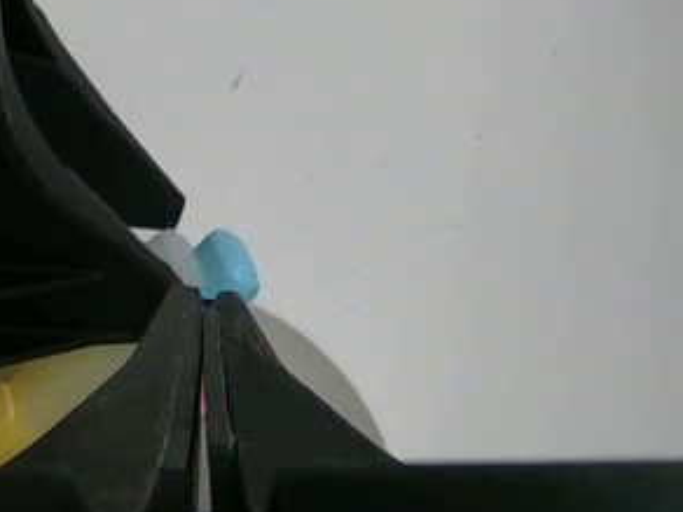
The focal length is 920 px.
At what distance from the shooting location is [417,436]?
1.350 ft

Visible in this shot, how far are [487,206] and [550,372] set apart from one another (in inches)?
3.31

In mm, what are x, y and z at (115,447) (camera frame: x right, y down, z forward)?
(-21, 18, 84)

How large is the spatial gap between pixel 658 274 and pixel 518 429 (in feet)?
0.417

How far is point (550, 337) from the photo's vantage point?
1.503ft

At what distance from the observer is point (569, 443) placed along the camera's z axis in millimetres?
444

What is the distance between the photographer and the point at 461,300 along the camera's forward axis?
444 millimetres

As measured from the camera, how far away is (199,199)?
1.315ft

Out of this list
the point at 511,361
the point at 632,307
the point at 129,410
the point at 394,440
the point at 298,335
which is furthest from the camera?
the point at 632,307

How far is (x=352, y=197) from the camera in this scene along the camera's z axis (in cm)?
43.5

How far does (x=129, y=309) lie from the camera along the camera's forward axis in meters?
0.228

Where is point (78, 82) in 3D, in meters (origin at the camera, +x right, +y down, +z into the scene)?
(-0.072, -0.047, 0.243)

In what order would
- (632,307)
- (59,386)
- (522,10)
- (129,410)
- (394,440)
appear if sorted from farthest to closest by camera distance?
(522,10) > (632,307) > (394,440) > (59,386) > (129,410)

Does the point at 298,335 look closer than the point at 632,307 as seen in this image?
Yes

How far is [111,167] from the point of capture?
10.31 inches

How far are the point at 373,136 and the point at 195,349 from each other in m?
0.344

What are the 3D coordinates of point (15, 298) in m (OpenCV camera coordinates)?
(-0.077, 0.010, 0.210)

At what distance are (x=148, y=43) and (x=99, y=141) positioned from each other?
0.568 feet

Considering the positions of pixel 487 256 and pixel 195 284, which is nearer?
pixel 195 284

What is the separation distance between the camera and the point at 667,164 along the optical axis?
0.530m

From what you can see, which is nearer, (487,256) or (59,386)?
(59,386)

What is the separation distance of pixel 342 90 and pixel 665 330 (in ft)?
0.665

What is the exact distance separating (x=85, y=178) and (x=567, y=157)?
1.011 ft
